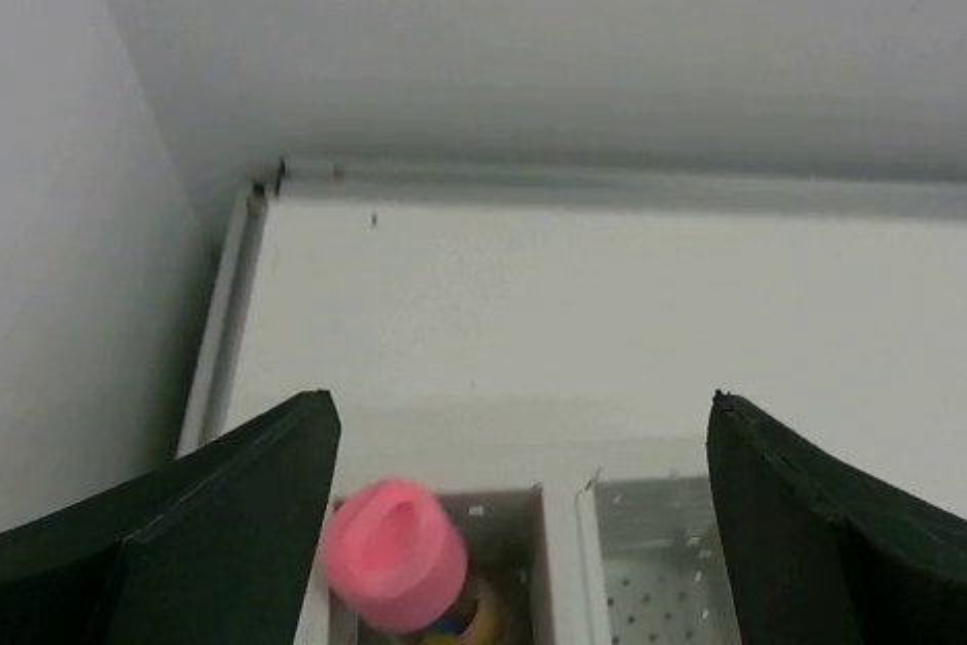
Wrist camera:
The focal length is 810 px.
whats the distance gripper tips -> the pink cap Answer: 127 millimeters
